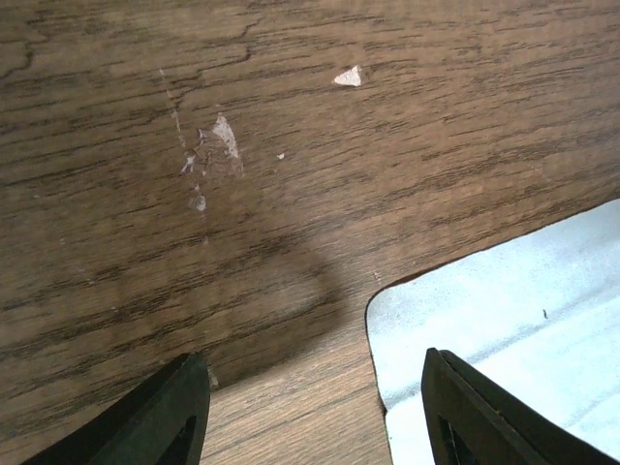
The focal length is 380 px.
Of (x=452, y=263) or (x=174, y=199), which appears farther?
(x=452, y=263)

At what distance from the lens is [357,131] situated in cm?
10.4

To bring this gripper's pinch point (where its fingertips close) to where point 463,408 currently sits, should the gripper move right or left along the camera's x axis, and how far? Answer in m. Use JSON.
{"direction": "right", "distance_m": 0.027}

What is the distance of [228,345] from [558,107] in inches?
5.24

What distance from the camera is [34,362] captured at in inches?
3.37

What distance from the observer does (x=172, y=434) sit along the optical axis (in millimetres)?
73

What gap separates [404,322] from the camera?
12.1 centimetres

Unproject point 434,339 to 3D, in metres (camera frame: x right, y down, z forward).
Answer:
(0.040, 0.035, 0.127)

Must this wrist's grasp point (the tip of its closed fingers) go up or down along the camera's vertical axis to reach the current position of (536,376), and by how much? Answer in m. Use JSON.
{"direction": "down", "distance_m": 0.021}

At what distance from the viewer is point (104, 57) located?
81mm

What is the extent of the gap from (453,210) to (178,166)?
0.083 metres

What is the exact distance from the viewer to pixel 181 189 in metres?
0.091

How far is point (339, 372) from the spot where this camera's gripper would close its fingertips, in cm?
2.3

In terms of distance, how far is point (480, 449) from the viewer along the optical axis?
0.065 metres

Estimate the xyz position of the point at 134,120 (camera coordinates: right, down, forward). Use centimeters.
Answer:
(-4.0, -2.6, 8.5)

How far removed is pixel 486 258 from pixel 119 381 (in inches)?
4.59

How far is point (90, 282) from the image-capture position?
8.7 centimetres

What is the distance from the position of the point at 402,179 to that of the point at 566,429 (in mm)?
138

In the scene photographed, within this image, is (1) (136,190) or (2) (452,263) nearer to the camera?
(1) (136,190)

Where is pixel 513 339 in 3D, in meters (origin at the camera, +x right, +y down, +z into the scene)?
(0.074, 0.039, 0.140)

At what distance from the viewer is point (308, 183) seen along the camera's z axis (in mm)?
102

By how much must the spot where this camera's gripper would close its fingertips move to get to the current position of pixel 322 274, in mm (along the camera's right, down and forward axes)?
(2, -24, 13)

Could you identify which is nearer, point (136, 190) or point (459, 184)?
point (136, 190)

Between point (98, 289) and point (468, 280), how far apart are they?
0.110 m

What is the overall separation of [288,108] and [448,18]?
0.056 metres
